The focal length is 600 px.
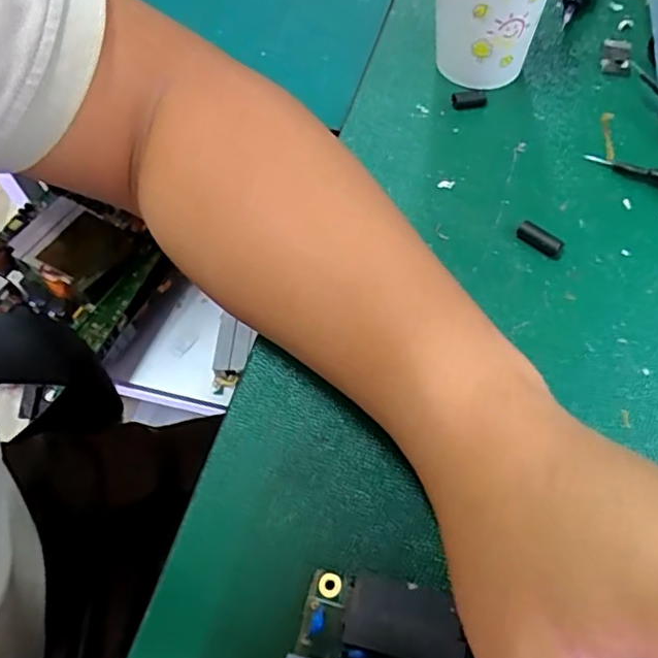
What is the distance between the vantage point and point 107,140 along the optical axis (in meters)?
0.27

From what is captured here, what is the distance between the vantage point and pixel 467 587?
0.17m

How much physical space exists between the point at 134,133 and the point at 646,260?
0.806 feet

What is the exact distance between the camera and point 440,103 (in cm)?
34.4

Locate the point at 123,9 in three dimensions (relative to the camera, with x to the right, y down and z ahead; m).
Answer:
(-0.088, -0.137, 0.256)

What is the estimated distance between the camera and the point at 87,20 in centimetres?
23.5

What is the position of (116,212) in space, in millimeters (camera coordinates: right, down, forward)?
(-307, -170, 880)

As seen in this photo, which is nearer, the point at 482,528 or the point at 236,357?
the point at 482,528

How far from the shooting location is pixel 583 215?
0.30 m

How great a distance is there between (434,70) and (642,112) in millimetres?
125

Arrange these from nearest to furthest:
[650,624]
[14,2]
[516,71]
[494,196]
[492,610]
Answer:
1. [650,624]
2. [492,610]
3. [14,2]
4. [494,196]
5. [516,71]

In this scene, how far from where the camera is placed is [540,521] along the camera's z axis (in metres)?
0.15

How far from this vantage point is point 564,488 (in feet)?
0.50

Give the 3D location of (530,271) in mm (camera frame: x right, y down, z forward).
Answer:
(98, -28, 285)

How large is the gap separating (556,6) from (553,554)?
0.38 m

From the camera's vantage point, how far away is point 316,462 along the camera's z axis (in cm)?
24.5

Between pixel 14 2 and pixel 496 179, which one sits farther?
pixel 496 179

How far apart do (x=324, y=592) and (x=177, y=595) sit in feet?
0.18

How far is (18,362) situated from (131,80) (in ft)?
0.86

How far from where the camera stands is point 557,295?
10.89 inches

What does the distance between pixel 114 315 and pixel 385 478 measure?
2.284ft

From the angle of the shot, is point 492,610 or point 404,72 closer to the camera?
point 492,610

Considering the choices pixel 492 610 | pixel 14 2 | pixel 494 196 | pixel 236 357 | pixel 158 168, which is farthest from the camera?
pixel 236 357
